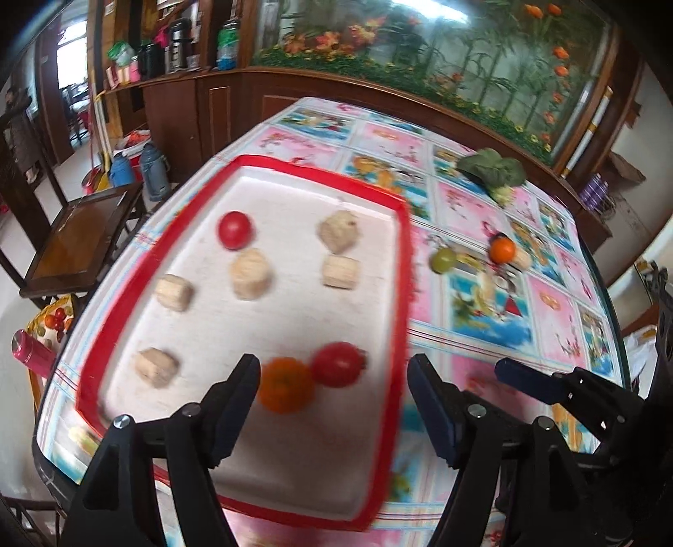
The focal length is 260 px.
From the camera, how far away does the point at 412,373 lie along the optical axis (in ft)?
0.341

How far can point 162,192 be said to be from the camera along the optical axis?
1208 millimetres

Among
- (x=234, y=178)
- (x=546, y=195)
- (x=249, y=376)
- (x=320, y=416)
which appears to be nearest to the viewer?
(x=249, y=376)

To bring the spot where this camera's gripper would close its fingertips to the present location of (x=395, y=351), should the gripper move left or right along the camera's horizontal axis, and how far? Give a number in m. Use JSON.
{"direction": "right", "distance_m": 0.043}

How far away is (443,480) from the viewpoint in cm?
13.6

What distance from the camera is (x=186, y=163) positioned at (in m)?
1.199

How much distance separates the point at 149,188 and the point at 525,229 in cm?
168.0

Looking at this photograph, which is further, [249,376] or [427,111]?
[427,111]

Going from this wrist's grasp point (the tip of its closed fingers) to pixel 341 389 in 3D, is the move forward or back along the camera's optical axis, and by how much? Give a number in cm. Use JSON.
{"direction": "forward", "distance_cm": 3.4}

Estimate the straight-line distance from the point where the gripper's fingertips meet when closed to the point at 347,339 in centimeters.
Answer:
5.7

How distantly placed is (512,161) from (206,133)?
4.549ft

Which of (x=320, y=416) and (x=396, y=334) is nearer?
(x=320, y=416)

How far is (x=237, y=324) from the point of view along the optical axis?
0.175 meters

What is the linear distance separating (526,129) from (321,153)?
1.319 m

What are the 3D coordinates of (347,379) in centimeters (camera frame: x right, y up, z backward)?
(0.9, -5.4, -14.9)

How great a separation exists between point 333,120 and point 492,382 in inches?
19.40

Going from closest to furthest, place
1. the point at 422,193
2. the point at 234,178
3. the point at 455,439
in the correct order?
1. the point at 455,439
2. the point at 234,178
3. the point at 422,193

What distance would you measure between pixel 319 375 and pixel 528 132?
5.019 feet

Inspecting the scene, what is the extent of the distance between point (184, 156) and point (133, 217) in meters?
0.728

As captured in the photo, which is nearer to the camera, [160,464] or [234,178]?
[160,464]

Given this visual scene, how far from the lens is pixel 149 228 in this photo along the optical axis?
0.638ft

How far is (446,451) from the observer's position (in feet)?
0.213

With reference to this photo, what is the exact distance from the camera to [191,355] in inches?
6.09

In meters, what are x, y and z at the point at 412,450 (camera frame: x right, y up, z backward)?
(0.055, -0.111, -0.148)

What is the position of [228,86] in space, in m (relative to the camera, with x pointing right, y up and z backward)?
(-0.523, 1.013, -0.916)

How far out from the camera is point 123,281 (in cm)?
16.5

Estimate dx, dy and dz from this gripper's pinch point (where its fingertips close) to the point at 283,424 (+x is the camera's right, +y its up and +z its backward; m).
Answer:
(-0.030, -0.049, -0.013)
